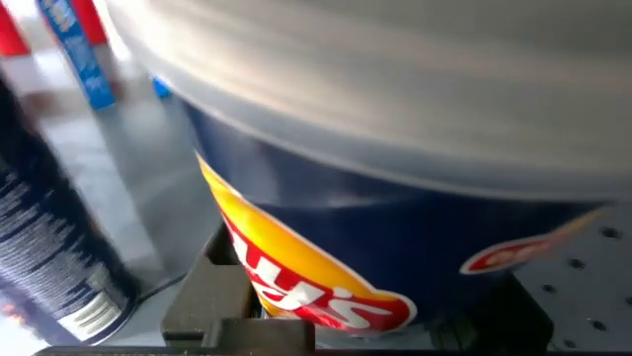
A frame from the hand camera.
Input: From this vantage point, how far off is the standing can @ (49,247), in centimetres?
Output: Estimated at 17.1 cm.
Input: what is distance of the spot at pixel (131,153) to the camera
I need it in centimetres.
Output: Roughly 39.5 cm from the viewpoint.
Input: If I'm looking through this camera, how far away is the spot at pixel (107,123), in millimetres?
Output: The spot at pixel (107,123) sits about 440 mm away.
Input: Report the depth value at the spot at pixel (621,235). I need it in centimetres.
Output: I'd say 16.2 cm.
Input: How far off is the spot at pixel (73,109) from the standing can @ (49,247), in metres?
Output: Around 0.379 m, point to point.
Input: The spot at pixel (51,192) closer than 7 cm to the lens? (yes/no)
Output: No
